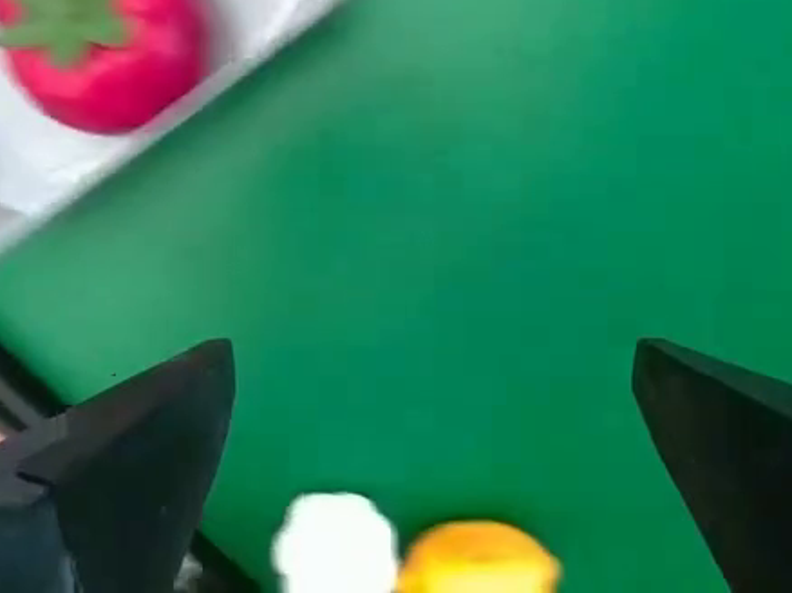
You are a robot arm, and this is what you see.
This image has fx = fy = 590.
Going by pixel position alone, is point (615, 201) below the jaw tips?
no

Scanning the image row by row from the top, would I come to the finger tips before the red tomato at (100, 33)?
no

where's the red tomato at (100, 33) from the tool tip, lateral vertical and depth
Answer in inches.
3.7 left; 2.5 up; 3.5 forward

